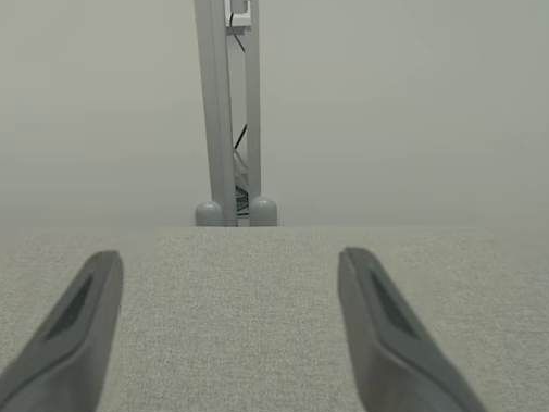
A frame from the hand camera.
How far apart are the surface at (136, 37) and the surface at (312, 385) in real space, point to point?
0.499m

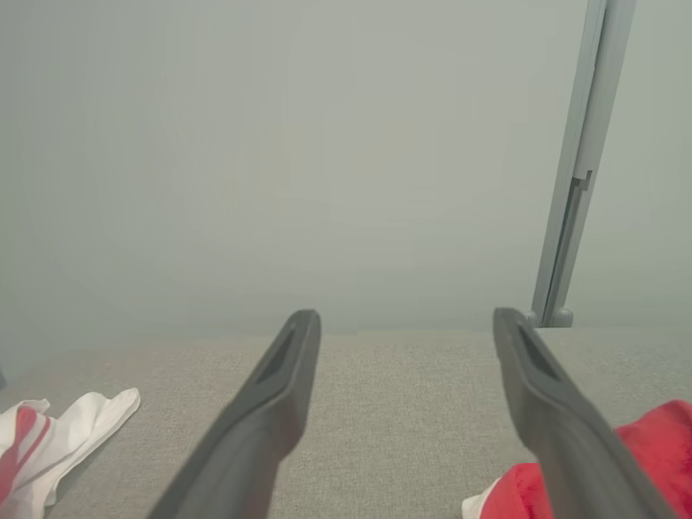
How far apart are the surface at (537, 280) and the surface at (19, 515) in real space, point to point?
0.738m

